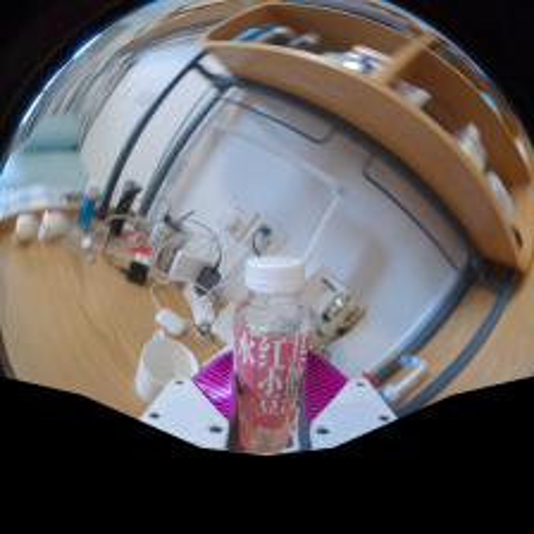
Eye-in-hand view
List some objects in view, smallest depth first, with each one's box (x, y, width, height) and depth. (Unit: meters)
white round object: [246, 255, 59, 38], 0.101 m
white mug: [136, 331, 62, 72], 0.239 m
white computer mouse: [155, 308, 31, 28], 0.348 m
black power adapter: [195, 265, 27, 31], 0.433 m
white power adapter: [169, 248, 43, 33], 0.434 m

